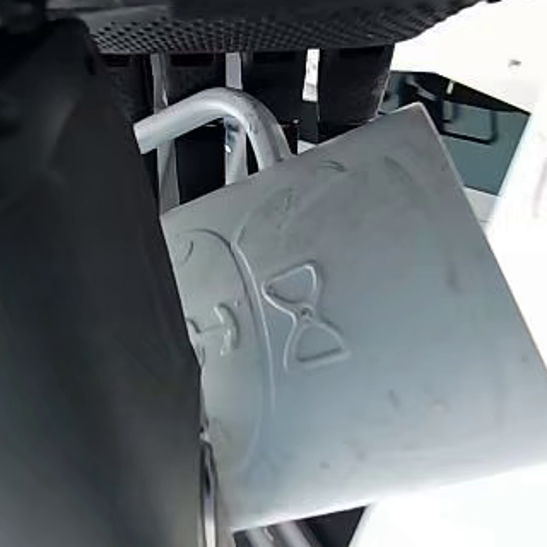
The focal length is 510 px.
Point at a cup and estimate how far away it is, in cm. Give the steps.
Pixel: (358, 337)
Opposite edges: (321, 148), (404, 487)
Size in the image = √((404 − 321)² + (487 − 148)²) = 349 px
Actual size ≈ 6.1 cm
Distance = focal length × actual size / size in the image = 510 × 6.1 / 349 = 8.9 cm
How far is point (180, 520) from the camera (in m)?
0.069
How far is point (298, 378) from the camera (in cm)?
9.3
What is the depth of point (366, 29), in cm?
8.3
